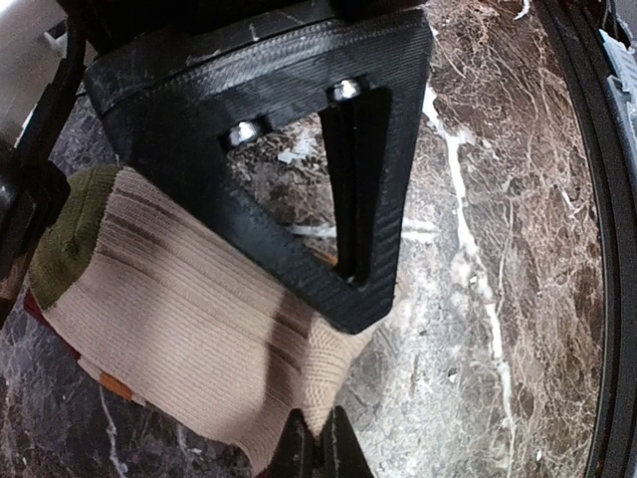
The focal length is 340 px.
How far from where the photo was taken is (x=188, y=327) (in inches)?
4.47

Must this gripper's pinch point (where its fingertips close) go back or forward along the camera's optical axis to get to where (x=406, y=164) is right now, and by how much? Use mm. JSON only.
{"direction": "back", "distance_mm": 17}

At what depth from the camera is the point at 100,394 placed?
113mm

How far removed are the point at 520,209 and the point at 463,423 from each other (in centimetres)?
10.2

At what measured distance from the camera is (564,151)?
0.506 ft

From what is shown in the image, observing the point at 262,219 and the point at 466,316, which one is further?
the point at 466,316

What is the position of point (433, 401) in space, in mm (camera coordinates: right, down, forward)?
(50, 65, 121)

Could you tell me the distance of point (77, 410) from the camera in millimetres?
110

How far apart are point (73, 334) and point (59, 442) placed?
56 millimetres

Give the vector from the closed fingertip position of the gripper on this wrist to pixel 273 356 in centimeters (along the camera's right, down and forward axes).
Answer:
(-1.5, -1.4, 2.0)

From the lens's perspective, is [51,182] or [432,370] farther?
[432,370]

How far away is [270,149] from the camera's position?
14.1cm

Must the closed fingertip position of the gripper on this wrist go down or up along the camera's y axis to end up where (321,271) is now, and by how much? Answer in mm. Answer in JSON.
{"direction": "up", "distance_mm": 47}

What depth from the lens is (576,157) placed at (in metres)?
0.154

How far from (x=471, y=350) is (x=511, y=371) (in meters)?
0.025

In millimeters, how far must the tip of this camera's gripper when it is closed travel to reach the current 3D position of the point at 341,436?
22

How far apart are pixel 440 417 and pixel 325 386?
0.224 feet

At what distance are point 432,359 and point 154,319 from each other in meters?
0.108

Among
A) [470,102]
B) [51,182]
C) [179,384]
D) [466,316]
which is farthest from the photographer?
[470,102]

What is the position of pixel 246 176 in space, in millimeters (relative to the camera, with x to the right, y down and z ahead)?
(-26, -26, 138)

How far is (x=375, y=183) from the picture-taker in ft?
0.249

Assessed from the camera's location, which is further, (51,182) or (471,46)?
(471,46)

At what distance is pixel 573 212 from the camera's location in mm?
146

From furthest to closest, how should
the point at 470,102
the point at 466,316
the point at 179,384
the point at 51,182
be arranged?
the point at 470,102
the point at 466,316
the point at 179,384
the point at 51,182

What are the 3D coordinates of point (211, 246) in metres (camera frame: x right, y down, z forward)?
(-0.036, 0.002, 0.121)

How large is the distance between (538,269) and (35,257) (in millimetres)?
228

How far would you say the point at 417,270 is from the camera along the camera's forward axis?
13.3 cm
